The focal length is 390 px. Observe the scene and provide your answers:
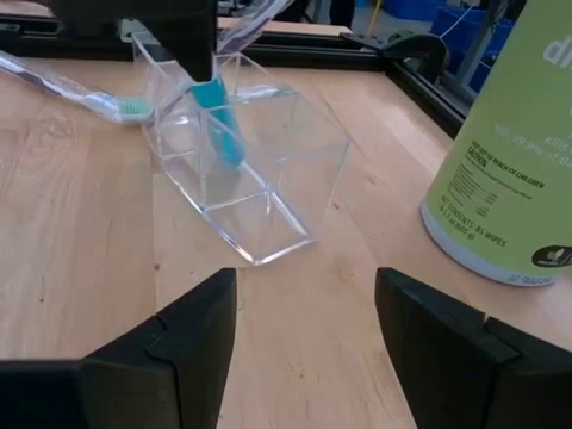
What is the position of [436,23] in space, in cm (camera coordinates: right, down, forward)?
(119.7, -152.4, 310.5)

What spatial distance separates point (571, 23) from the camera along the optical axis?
178 mm

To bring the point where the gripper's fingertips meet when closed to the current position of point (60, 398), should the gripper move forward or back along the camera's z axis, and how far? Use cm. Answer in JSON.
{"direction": "back", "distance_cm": 7.5}

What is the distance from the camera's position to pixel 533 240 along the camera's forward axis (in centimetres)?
22.9

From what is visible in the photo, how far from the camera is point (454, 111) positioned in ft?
1.374

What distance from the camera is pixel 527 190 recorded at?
0.706 feet

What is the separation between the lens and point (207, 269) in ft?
0.744

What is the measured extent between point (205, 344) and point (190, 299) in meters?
0.013

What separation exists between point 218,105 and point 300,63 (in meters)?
0.260

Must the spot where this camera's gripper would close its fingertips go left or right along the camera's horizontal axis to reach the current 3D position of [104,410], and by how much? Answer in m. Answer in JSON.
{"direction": "left", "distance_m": 0.024}

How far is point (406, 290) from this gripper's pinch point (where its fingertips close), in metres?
0.030

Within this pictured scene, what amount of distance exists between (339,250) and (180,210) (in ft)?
0.363

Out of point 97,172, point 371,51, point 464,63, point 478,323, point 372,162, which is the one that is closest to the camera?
point 478,323

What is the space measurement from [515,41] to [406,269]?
14.3cm

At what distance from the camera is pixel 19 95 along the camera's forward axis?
33.4 centimetres

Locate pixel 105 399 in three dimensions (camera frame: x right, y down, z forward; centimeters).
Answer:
(-1.8, 1.9, 3.7)

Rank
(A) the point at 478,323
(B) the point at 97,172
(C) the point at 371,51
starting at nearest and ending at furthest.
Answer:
(A) the point at 478,323
(B) the point at 97,172
(C) the point at 371,51

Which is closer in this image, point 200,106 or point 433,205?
point 200,106

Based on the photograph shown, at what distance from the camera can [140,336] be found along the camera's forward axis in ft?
0.210

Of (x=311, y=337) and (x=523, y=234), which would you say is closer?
(x=311, y=337)

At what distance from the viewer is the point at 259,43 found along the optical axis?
0.492 metres

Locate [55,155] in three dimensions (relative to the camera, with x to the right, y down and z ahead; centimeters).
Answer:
(-17.5, -4.5, 28.1)

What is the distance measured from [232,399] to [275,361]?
0.028 meters

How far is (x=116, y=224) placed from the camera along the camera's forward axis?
9.48 inches

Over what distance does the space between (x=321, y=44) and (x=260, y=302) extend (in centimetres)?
43.1

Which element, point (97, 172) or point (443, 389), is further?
point (97, 172)

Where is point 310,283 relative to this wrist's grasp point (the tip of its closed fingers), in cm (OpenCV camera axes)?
(0.9, 2.2, 12.4)
